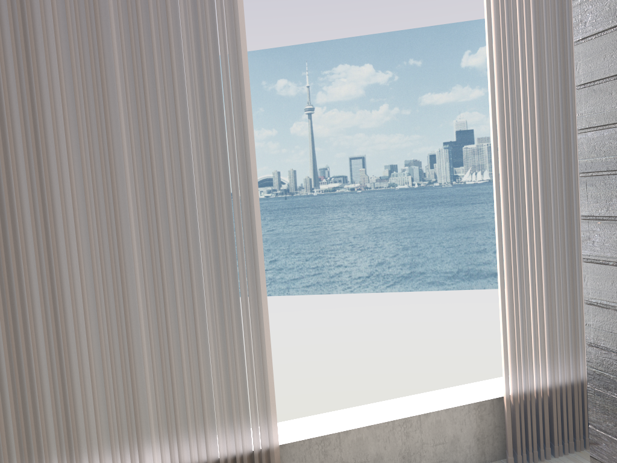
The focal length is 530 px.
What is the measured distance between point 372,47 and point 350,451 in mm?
30451

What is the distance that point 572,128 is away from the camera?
214cm

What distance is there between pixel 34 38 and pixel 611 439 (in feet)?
6.65

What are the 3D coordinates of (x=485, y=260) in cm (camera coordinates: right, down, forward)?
(984, 163, 2975)

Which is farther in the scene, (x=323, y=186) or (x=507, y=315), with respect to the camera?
(x=323, y=186)

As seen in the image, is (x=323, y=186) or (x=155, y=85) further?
(x=323, y=186)

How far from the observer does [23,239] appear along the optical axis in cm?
155

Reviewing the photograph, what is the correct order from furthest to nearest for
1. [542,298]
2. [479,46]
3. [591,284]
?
[479,46] > [542,298] > [591,284]

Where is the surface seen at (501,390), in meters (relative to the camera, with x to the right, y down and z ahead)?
(0.80, 0.67, 2.23)

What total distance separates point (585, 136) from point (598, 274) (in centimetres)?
40

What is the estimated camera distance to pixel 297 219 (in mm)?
31860

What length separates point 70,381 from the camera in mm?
1603

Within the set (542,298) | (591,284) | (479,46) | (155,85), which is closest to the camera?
(591,284)

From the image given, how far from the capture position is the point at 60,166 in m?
1.57

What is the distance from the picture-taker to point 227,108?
1.71m

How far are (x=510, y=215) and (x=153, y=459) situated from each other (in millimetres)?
1544

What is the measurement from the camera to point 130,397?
1.67 m

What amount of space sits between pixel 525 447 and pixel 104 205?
1.87 metres

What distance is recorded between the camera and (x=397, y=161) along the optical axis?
1193 inches

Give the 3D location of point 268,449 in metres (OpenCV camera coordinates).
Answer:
(-0.14, 0.75, 1.84)

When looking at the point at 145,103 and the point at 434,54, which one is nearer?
the point at 145,103

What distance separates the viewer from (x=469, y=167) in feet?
96.8

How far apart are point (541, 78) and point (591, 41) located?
1.93ft
